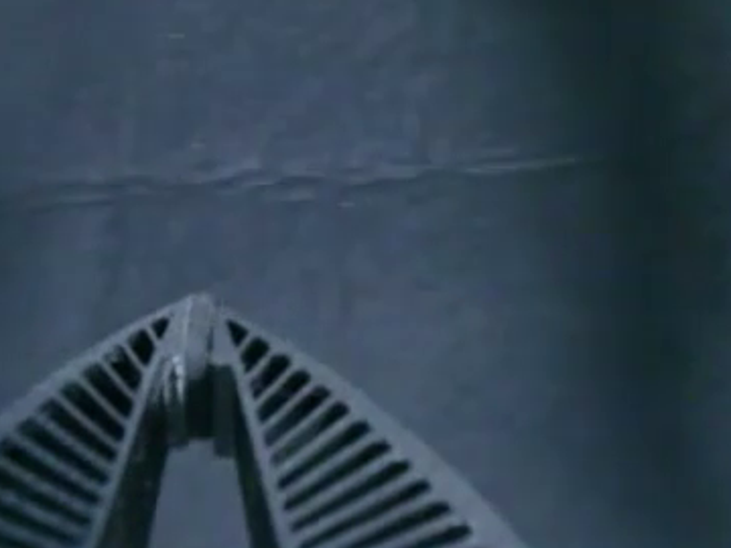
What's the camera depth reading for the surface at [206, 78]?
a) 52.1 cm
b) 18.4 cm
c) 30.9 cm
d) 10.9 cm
c) 30.9 cm

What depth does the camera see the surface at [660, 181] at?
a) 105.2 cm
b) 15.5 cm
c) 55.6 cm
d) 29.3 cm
d) 29.3 cm

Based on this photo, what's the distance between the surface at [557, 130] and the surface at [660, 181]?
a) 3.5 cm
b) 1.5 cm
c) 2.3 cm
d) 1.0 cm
a) 3.5 cm

